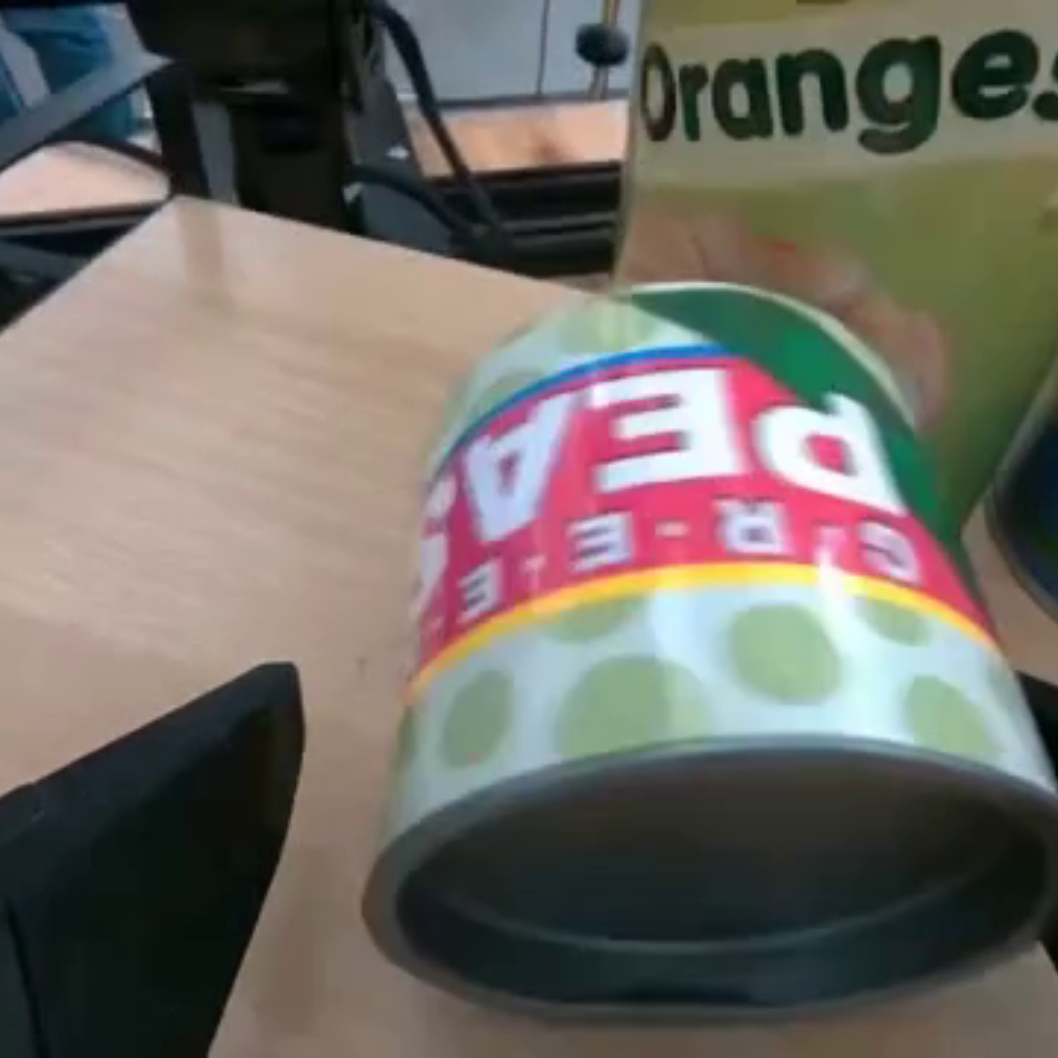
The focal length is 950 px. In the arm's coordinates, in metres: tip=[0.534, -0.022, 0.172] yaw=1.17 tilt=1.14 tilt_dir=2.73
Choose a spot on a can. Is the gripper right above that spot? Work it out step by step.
Can: pixel (733, 824)
Spot straight below the gripper: (646, 696)
Offset right in the picture ≈ 0.006 m
Offset up in the picture ≈ -0.019 m
Picture right, in the arm's axes = (cos(yaw), sin(yaw)) = (cos(1.17), sin(1.17)) = (0.390, 0.921)
Picture up, in the arm's axes = (-sin(yaw), cos(yaw)) = (-0.921, 0.390)
Move = offset right × picture right + offset up × picture up = 0.006 × (0.390, 0.921) + (-0.019) × (-0.921, 0.390) = (0.020, -0.002) m
New position = tip + move = (0.534, -0.022) + (0.020, -0.002) = (0.554, -0.024) m
Length of the move = √(0.020² + (-0.002)²) = 0.02010 m
Lined up (within 0.02 m)? 0.02010 ≥ 0.02, so no
